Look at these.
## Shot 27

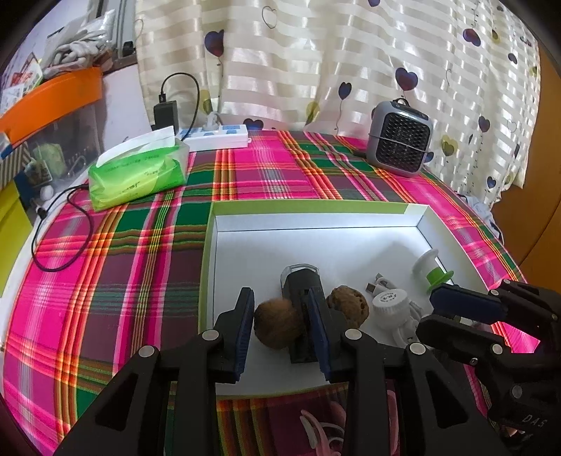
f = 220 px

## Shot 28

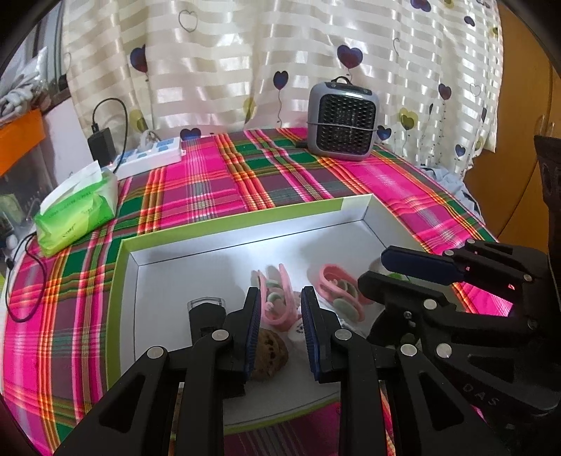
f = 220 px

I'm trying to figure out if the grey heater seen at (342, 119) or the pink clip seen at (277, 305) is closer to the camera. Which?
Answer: The pink clip
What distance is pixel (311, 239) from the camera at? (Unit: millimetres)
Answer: 203 millimetres
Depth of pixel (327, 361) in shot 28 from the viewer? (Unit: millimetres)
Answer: 68 millimetres
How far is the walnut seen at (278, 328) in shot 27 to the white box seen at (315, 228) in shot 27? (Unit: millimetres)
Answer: 127 millimetres
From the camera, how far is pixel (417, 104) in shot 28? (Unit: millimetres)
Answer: 472 millimetres
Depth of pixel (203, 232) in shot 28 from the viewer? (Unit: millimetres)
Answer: 169 millimetres
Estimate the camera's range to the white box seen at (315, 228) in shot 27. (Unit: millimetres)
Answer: 211 millimetres
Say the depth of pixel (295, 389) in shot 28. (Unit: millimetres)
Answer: 110 millimetres
